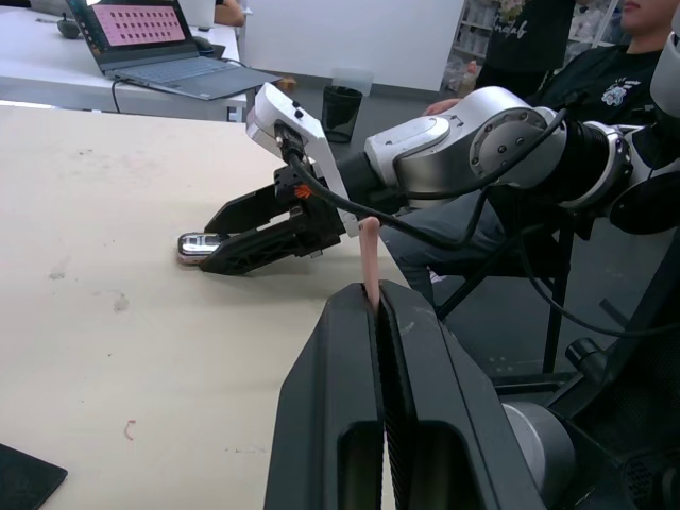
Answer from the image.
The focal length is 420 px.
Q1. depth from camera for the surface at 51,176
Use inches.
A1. 15.6 inches

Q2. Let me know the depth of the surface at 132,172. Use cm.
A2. 43.2 centimetres

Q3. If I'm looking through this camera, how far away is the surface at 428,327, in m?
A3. 0.074 metres

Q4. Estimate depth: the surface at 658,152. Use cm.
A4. 29.7 centimetres

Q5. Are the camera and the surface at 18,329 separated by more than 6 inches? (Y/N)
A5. Y

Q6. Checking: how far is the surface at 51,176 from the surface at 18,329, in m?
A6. 0.216 metres

